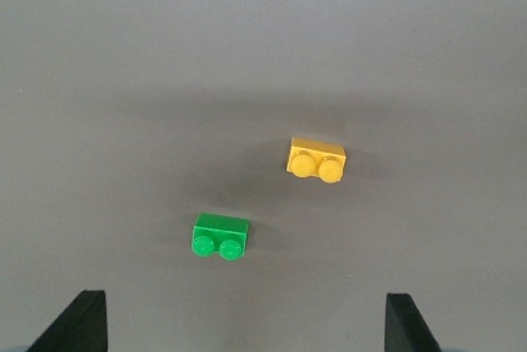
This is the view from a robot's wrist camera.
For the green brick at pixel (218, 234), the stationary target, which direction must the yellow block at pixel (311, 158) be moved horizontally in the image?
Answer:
left
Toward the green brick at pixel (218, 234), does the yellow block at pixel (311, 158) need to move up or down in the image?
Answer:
down
